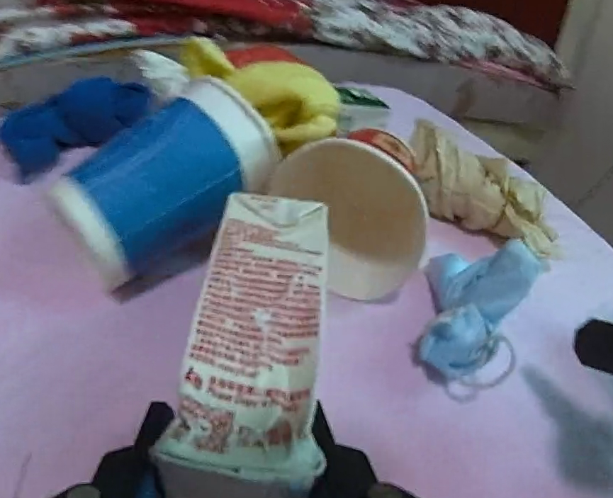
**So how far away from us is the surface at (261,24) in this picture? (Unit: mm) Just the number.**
463

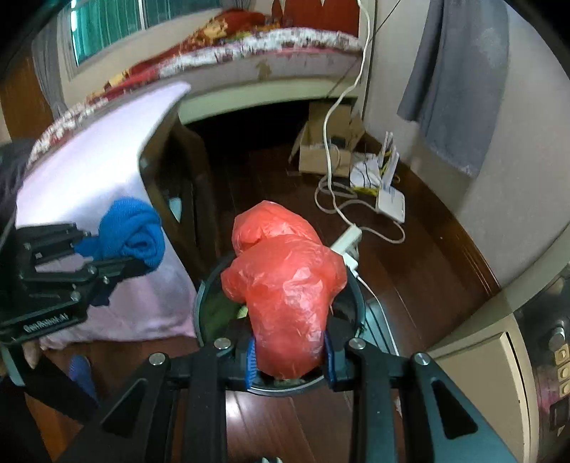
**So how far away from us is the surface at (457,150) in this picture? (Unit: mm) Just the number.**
355

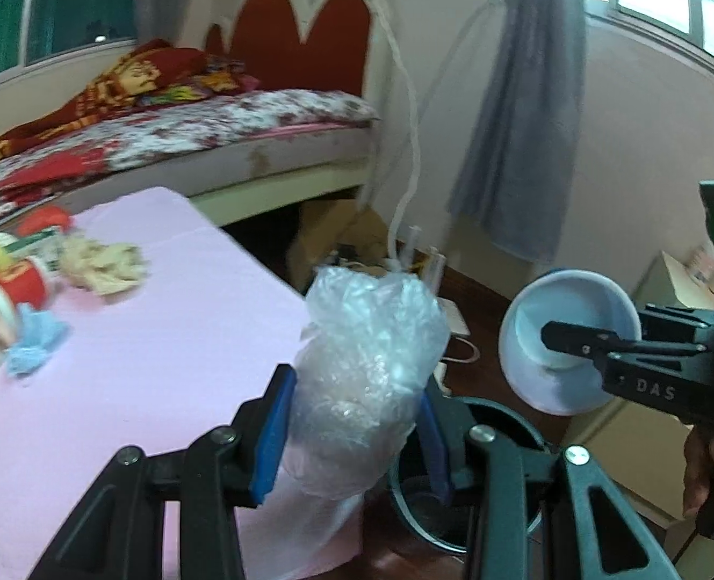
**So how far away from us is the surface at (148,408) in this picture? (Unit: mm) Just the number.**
181

